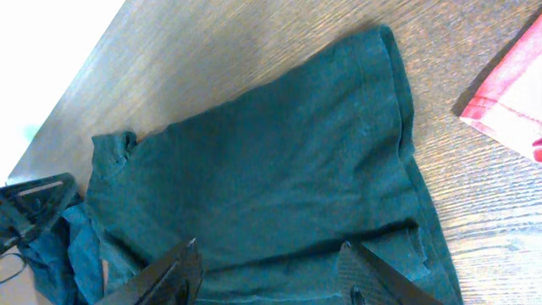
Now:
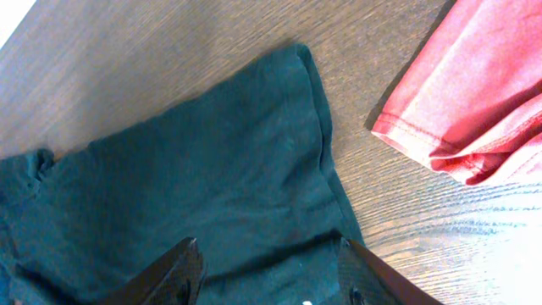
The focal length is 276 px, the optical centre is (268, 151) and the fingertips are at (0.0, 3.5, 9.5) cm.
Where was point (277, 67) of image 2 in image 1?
[355, 50]
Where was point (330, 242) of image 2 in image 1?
[406, 231]
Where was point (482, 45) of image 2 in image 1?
out of view
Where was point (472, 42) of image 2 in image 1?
out of view
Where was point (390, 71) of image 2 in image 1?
[488, 51]
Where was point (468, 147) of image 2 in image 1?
out of view
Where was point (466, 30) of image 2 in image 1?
out of view
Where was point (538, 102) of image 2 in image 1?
out of view
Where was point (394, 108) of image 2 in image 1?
[490, 92]
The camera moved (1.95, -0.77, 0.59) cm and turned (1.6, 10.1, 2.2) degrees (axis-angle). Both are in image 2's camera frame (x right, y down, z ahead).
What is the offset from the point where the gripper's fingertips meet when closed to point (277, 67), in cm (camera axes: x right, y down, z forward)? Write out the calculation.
Same point in image 1: (355, 50)
Lens distortion: small
Corrected for the turn = (355, 50) rotated by (-1.6, -10.1, -2.2) degrees = (300, 60)
Shift in x = 300 - 277 = 23 px
Pixels from centre = 300 - 268 = 32 px
Depth = (focal length · move right - pixels from centre · move ahead) / shift = (276 · 1.95 - 32 · 0.59) / 23 = (538.2 - 18.88) / 23 = 519.32 / 23 = 22.6 cm
Right of the camera = (x - centre x) · depth / focal length = (277 - 268) · 22.6 / 276 = 0.7 cm
Down from the camera = (y - centre y) · depth / focal length = (67 - 151) · 22.6 / 276 = -6.9 cm
Offset = (right, down, depth) - fingertips = (0.7, -6.9, 22.6) - (0.0, 3.5, 9.5) = (0.7, -10.4, 13.1) cm
Between the fingers? no
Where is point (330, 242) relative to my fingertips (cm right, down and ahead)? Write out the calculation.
Same point in image 1: (406, 231)
Lens distortion: small
Corrected for the turn = (406, 231) rotated by (-1.6, -10.1, -2.2) degrees = (353, 229)
Shift in x = 353 - 330 = 23 px
Pixels from centre = 353 - 268 = 85 px
Depth = (focal length · move right - pixels from centre · move ahead) / shift = (276 · 1.95 - 85 · 0.59) / 23 = (538.2 - 50.15) / 23 = 488.05 / 23 = 21.2 cm
Right of the camera = (x - centre x) · depth / focal length = (330 - 268) · 21.2 / 276 = 4.8 cm
Down from the camera = (y - centre y) · depth / focal length = (242 - 151) · 21.2 / 276 = 7.0 cm
Offset = (right, down, depth) - fingertips = (4.8, 7.0, 21.2) - (0.0, 3.5, 9.5) = (4.8, 3.5, 11.7) cm
Between the fingers? no
